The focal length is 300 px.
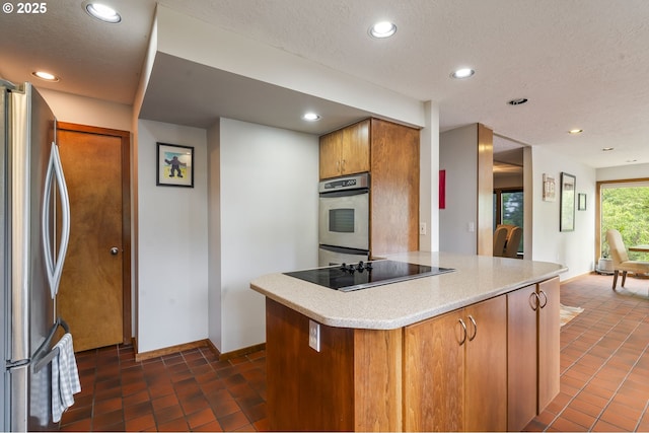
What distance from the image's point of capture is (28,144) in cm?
128

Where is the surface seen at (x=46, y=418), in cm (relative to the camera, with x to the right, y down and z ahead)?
(-130, 94, 141)

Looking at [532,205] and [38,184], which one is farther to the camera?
[532,205]

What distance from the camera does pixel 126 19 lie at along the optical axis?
5.26 feet

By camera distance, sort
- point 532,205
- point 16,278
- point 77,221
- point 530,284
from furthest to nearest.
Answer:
point 532,205, point 77,221, point 530,284, point 16,278

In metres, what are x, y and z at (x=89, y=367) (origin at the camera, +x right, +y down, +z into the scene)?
(-1.91, 1.23, 2.46)

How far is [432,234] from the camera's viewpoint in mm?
2818

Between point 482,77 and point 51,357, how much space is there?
3113 mm

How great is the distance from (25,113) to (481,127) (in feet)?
12.3

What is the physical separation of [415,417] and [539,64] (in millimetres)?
2318

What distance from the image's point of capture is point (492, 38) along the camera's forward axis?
5.82 ft

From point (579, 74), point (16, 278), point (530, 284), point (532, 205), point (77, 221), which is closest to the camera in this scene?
point (16, 278)

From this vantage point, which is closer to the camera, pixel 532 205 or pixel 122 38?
pixel 122 38

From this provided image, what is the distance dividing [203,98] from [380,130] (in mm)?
1425

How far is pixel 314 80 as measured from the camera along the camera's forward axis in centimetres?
209

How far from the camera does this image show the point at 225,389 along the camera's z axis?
84.0 inches

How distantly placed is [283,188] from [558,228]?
4923 mm

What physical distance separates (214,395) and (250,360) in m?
0.53

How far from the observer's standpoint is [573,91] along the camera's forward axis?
99.0 inches

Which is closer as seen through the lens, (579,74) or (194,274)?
(579,74)

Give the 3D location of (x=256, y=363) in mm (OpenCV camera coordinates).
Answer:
(-570, 1225, 2521)

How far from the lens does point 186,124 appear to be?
2.73 meters

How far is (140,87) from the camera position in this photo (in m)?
2.31
